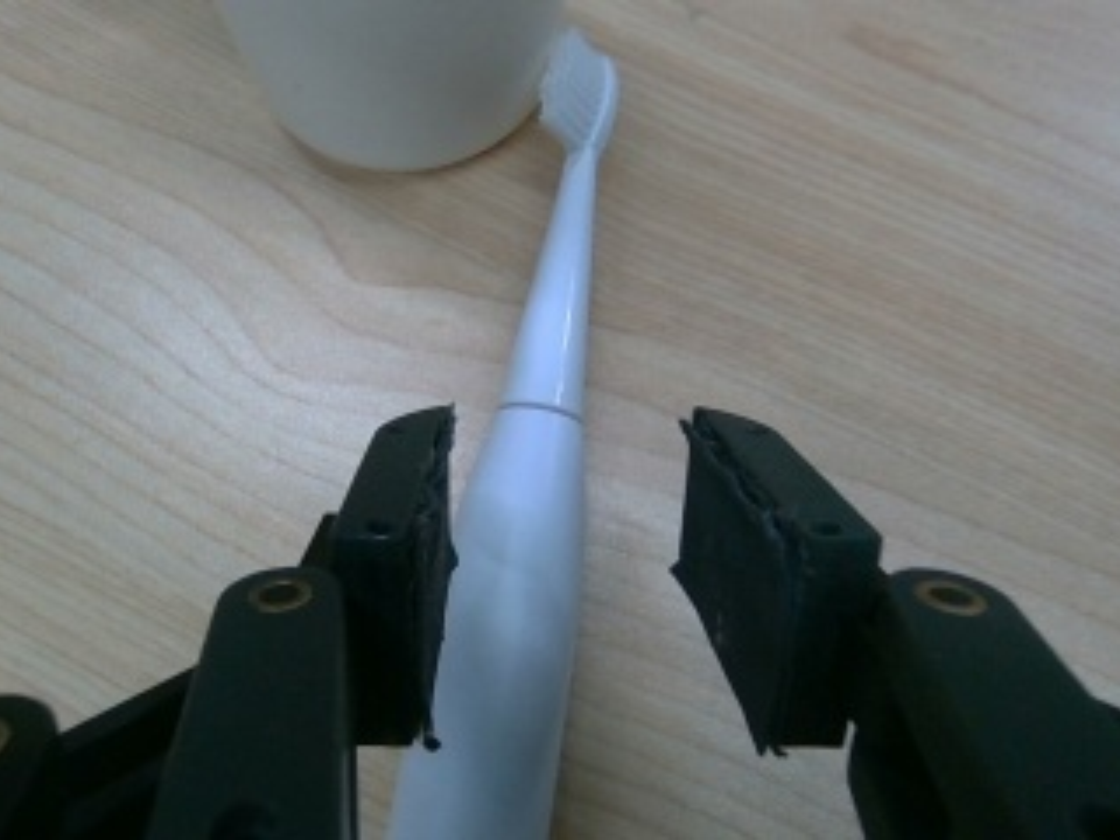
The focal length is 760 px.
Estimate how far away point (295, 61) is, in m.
0.137
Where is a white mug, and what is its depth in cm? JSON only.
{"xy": [397, 78], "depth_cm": 13.9}
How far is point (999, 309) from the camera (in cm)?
15.3
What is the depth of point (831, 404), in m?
0.149
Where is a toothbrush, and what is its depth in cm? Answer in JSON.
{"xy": [474, 792], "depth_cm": 10.7}
